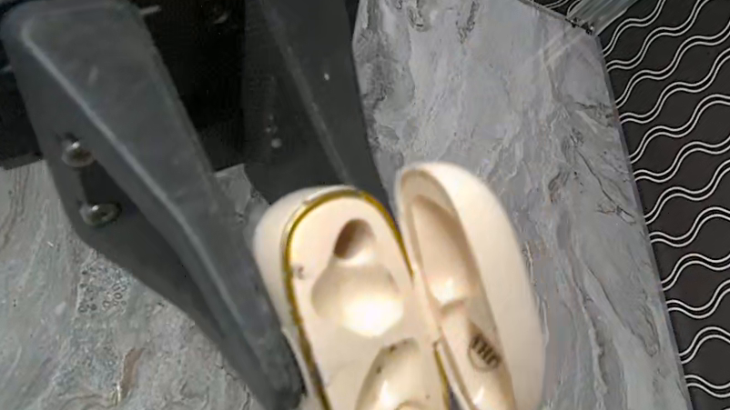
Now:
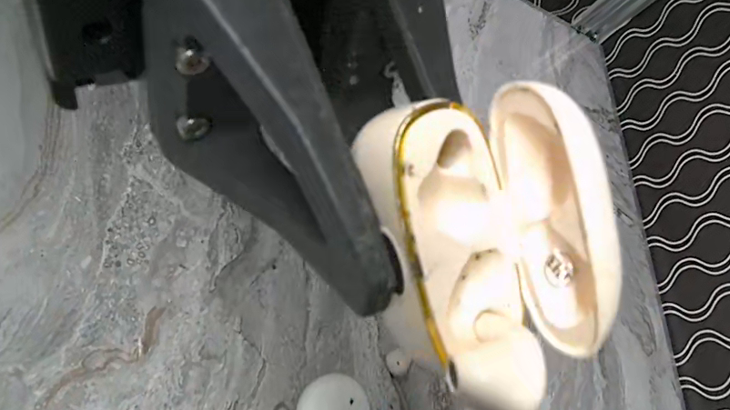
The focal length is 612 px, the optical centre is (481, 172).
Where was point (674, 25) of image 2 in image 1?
[671, 14]
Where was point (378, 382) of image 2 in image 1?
hidden
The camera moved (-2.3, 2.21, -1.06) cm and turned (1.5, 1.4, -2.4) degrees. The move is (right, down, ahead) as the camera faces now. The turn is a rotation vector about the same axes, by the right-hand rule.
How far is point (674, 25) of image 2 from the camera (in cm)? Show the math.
Match in image 1: (671, 14)
Lens distortion: small, but non-square pixels can throw off triangulation
Estimated depth ≈ 83.4 cm
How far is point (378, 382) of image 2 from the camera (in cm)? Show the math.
Match in image 1: hidden, so can't triangulate
Estimated depth ≈ 43.1 cm
